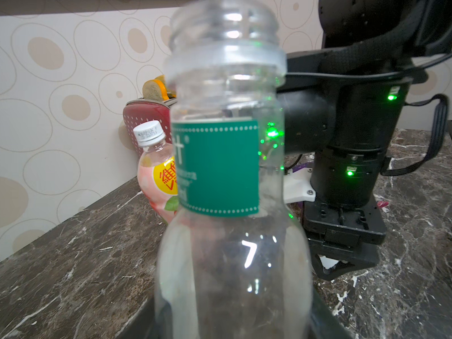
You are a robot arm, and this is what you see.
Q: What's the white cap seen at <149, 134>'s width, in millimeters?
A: Roughly 30 mm.
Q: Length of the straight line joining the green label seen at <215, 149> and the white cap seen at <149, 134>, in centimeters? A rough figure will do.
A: About 18 cm.
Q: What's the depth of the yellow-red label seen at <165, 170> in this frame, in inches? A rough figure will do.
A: It's roughly 8 in from the lens.
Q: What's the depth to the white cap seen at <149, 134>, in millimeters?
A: Depth: 209 mm.
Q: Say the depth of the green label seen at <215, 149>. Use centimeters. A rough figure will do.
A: About 5 cm.
